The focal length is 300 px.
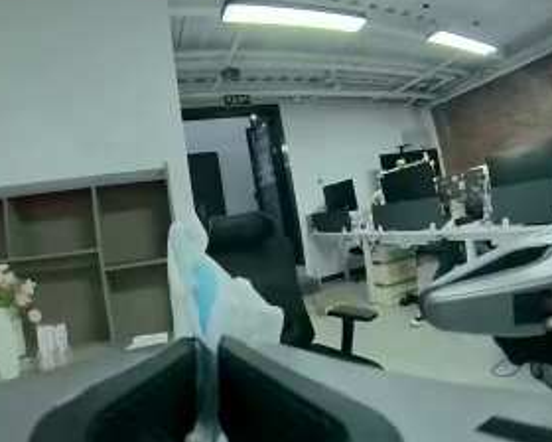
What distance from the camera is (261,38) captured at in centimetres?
260.4

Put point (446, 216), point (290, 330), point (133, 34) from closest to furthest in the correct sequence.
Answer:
point (133, 34) < point (290, 330) < point (446, 216)

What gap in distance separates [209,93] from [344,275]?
2.876 meters

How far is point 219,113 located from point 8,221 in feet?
10.970

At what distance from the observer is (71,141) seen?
884mm

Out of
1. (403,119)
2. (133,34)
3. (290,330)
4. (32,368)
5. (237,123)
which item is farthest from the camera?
(403,119)

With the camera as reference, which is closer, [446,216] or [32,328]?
[32,328]

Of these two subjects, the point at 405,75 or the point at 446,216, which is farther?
the point at 405,75

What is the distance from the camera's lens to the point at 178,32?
2203mm

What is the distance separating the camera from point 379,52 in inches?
127.88

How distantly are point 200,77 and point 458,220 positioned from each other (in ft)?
9.386

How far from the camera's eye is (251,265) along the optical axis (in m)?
1.426

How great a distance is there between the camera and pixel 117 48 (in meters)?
0.954

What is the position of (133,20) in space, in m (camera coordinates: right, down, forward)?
(-0.569, -0.854, 0.983)

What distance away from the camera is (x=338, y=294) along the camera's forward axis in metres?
3.445

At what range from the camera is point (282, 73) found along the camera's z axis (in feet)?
11.455

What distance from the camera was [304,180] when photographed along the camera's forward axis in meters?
3.889

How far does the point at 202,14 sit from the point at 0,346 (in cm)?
232.5

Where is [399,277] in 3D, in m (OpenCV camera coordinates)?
(1.190, 0.542, 2.873)

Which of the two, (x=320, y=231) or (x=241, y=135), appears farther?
(x=241, y=135)

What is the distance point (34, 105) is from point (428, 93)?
524.1 cm

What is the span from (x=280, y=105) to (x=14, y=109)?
3.411m

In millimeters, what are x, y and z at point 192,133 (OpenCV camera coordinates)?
(-1114, -1201, 3793)
